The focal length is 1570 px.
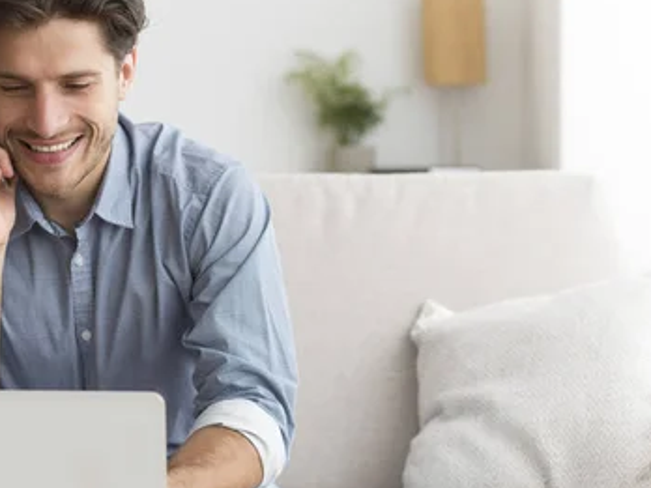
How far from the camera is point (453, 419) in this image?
8.14ft

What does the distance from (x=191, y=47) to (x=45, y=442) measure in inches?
123

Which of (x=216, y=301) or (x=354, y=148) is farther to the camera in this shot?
(x=354, y=148)

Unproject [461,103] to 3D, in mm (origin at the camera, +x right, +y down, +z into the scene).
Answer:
(368, -381, 4279)

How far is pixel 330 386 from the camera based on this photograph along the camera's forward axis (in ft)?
8.64

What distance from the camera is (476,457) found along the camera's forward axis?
2418 millimetres

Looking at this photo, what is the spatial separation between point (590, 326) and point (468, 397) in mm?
222

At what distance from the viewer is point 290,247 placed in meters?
2.69

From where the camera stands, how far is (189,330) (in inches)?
84.2

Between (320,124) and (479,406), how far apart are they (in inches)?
73.8

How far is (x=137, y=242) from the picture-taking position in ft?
6.97

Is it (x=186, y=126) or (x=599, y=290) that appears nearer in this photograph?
(x=599, y=290)

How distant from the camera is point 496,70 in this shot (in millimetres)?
4255

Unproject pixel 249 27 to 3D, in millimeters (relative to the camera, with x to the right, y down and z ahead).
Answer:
(-204, -585, 4237)

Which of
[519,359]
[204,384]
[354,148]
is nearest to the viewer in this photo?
[204,384]

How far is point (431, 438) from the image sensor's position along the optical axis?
8.13 feet

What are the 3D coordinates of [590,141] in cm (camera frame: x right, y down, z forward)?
(61, -24, 367)

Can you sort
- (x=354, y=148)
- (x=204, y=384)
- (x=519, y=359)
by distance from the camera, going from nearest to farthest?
(x=204, y=384), (x=519, y=359), (x=354, y=148)

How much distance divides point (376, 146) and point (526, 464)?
1.97 m

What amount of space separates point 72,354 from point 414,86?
7.60ft

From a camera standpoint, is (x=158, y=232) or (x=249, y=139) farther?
(x=249, y=139)

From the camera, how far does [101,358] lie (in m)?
2.11

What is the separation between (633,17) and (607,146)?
301mm
